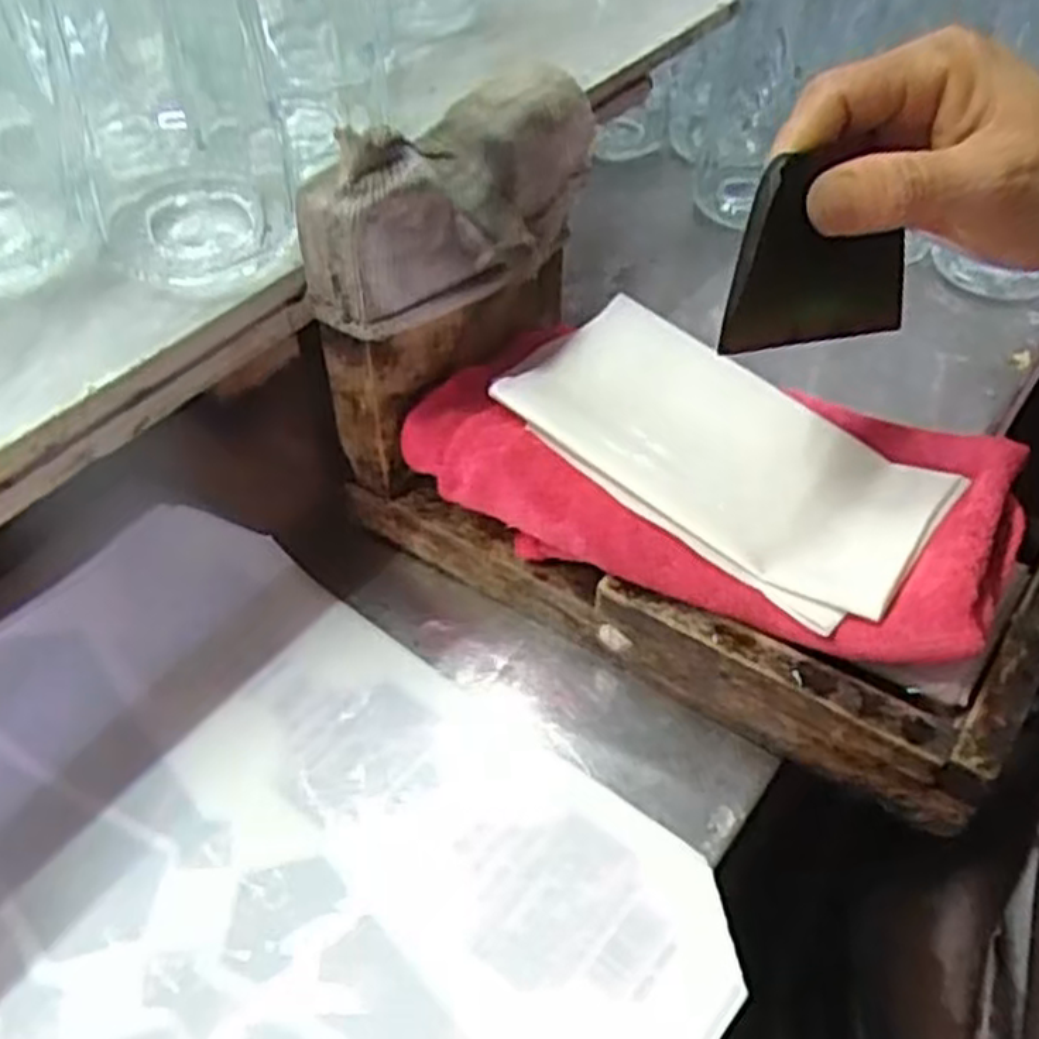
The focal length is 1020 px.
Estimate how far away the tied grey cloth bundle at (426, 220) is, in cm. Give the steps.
Endpoints: (298, 235), (594, 139)
Physical span ~ 10.9 cm
Apparent span = sqrt((594 - 298)**2 + (235 - 139)**2) = 311 px
Depth = focal length * physical span / apparent span = 1020 * 10.9 / 311 = 35.7 cm
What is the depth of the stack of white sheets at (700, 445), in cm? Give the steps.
Endpoints: (518, 362), (888, 605)
Physical span ~ 15.8 cm
Apparent span = sqrt((888 - 518)**2 + (605 - 362)**2) = 443 px
Depth = focal length * physical span / apparent span = 1020 * 15.8 / 443 = 36.4 cm
